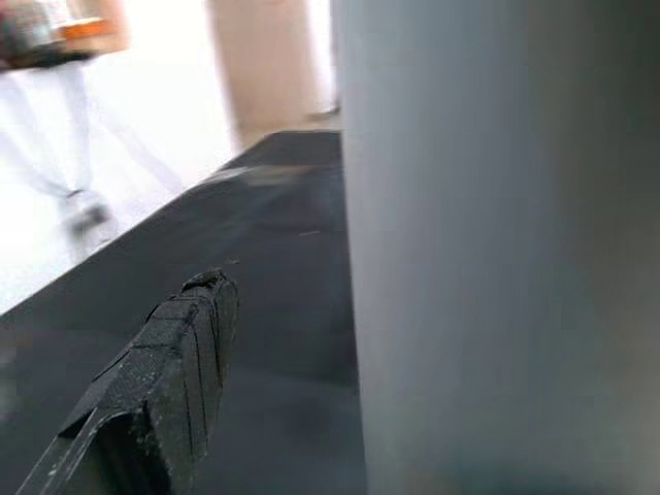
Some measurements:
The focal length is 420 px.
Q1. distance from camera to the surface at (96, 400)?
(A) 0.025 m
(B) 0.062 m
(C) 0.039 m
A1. B

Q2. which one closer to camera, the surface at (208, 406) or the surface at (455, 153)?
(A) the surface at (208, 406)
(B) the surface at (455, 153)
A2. B

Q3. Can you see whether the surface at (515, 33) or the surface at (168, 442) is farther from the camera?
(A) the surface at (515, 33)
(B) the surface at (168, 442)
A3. B

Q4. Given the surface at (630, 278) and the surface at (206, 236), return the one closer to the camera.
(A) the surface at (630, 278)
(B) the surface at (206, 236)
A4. A

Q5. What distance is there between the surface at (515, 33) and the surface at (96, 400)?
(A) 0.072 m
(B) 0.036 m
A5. A

